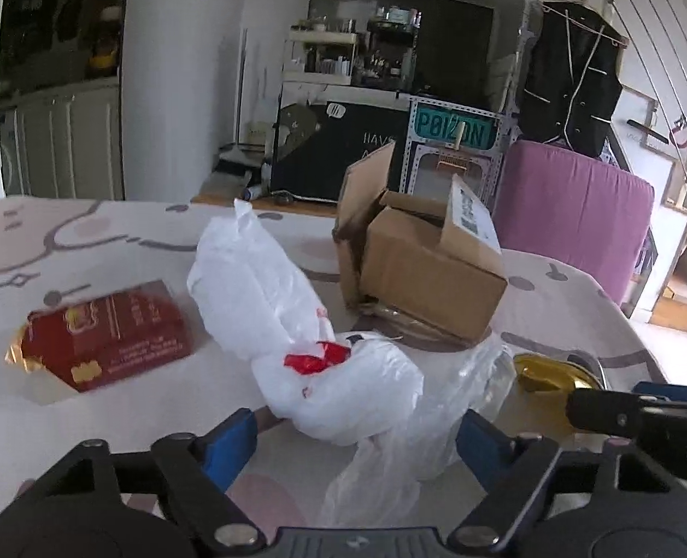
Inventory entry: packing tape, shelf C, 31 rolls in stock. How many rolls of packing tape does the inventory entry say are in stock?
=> The entry lists 31 rolls of packing tape in stock.
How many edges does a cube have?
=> A cube has 12 edges.
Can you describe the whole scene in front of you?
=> A crumpled white plastic bag with red markings lies on a patterned tablecloth, between a dark red package and an open brown cardboard box, with a shiny gold-coloured object off to the right. The dark gripper with blue parts shows along the bottom edge. Behind the table are a pink-purple padded object, a dark garment hanging up, shelves and pale cabinets.
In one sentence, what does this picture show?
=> It shows a gripper's view of a cloth-covered table holding a crumpled plastic bag, a red package and an open cardboard box in a cluttered room.
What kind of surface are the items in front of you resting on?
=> They are on a table covered with a pale, patterned cloth.
For this image, determine the depth of the open cardboard box seen at (428, 277). Answer in a sentence.
=> In this image, the depth of the open cardboard box seen at (428, 277) is roughly 212 millimeters.
How far into the scene is the spot at pixel (592, 258), counting from the camera? Answer in a sentence.
=> The z-distance from the camera to the spot at pixel (592, 258) is 1535 millimeters.
Which one is closer to the lens, the red snack box seen at (109, 340) or the point seen at (297, 338), in this image? Answer in a sentence.
=> Of the red snack box seen at (109, 340) and the point seen at (297, 338), the shallower in depth is the point seen at (297, 338).
